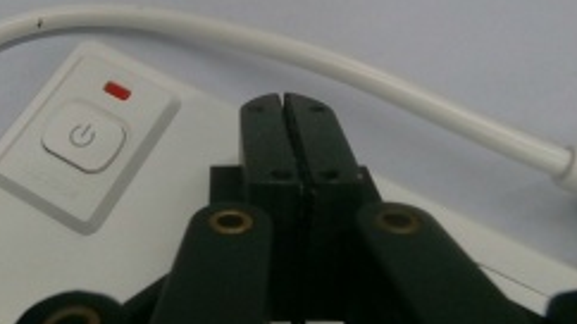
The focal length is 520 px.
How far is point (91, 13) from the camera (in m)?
0.161
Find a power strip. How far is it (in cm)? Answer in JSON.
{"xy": [65, 215], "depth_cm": 11.1}
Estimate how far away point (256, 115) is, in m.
0.098
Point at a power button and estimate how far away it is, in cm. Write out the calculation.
Location: (82, 136)
Endpoints: (69, 163), (98, 111)
Size in the image = √((98 − 69)² + (163 − 111)²) = 60 px
Actual size ≈ 1.4 cm
Distance from the camera = focal length × actual size ÷ size in the image = 520 × 1.4 ÷ 60 = 12.1 cm
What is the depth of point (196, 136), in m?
0.122
